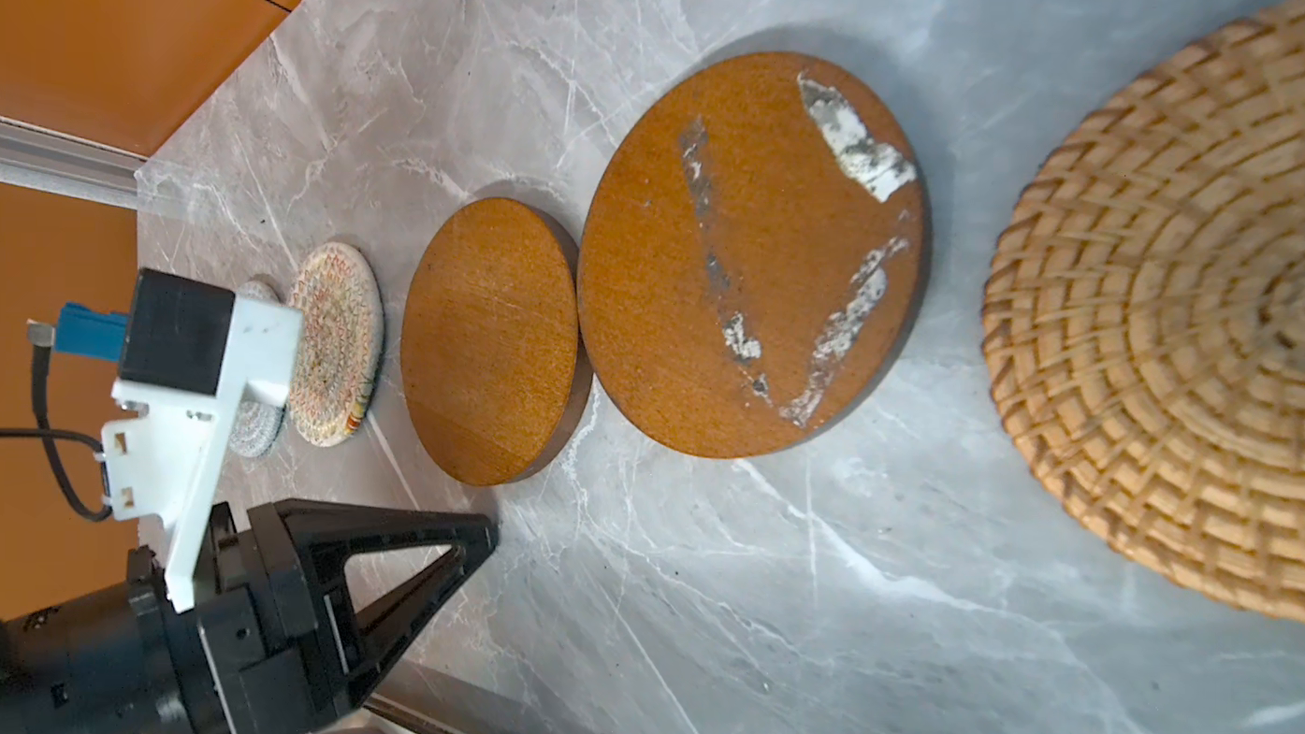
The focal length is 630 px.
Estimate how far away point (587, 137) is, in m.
0.234
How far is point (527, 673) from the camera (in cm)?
25.2
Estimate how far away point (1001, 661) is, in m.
0.148
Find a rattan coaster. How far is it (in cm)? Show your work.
Pixel: (1243, 295)
Opposite edges: (1242, 21), (1242, 606)
Span in pixels = 606 - 21 = 585 px
Real span ~ 10.3 cm
Distance = focal length * real span / span in pixels = 630 * 10.3 / 585 = 11.1 cm
